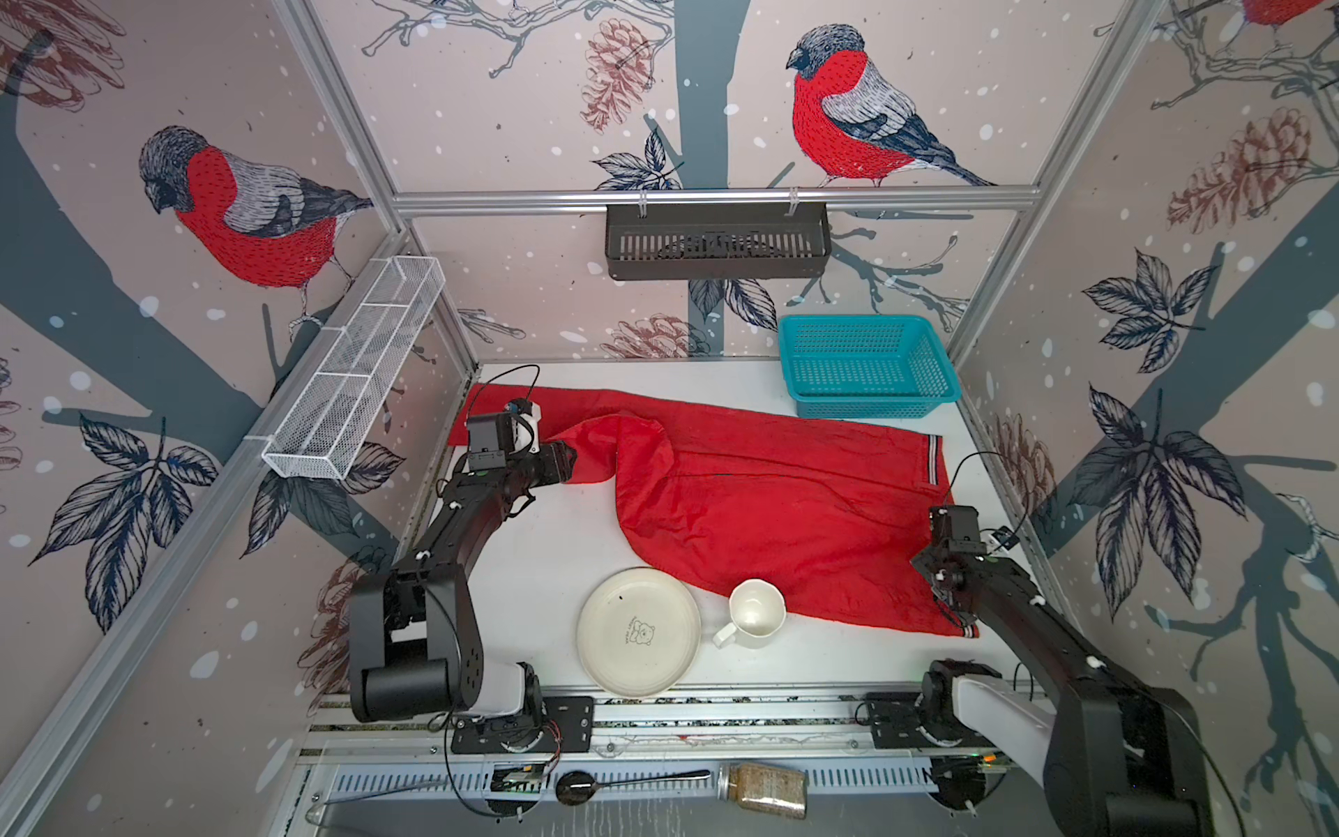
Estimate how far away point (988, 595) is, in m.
0.587
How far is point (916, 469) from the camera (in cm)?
102.5
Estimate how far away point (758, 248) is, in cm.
109.2
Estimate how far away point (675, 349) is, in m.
1.280
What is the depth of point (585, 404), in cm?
115.4
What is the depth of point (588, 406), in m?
1.149
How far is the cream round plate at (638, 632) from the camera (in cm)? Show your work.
Edges: (582, 604), (695, 661)
True size ≈ 20.7 cm
Size in pixels = √((695 − 582)² + (661 − 604)²) = 127 px
Focal length ≈ 510 px
Distance from the camera = focal length × true size / size in pixels = 510 × 20.7 / 127 = 83.1 cm
